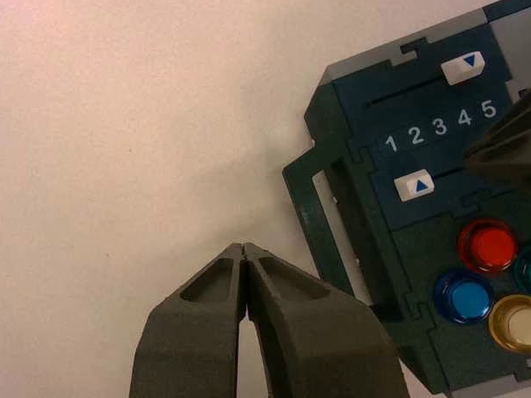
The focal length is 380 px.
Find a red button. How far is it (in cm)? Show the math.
Location: (486, 244)
Edges: (487, 218), (487, 271)
Apparent size = 271 − 218 = 53 px
True size ≈ 3.1 cm
Distance from the camera = focal length × true size ÷ apparent size = 380 × 3.1 ÷ 53 = 22.2 cm
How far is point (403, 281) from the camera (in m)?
0.223
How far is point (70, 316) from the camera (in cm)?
33.2
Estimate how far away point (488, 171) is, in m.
0.183
